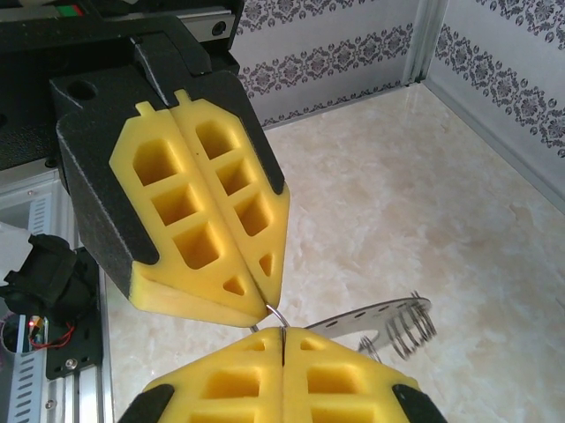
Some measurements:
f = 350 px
From the camera's viewpoint, the closer of the spot at (480,64) and the spot at (224,206) is the spot at (224,206).
Of the spot at (96,177) and the spot at (318,312), the one nearer the lens is the spot at (96,177).
Checking the spot at (185,269) against the spot at (503,16), the one with less depth is the spot at (185,269).
The camera sees the spot at (440,252) at a depth of 51.8 cm.
distance from the spot at (224,206) to the spot at (440,252) is roughly 49.6 cm
distance from the spot at (503,16) to the spot at (480,64) is roughly 8.8 cm
The estimated distance from the spot at (318,312) to the spot at (96,177) is 43.7 cm.
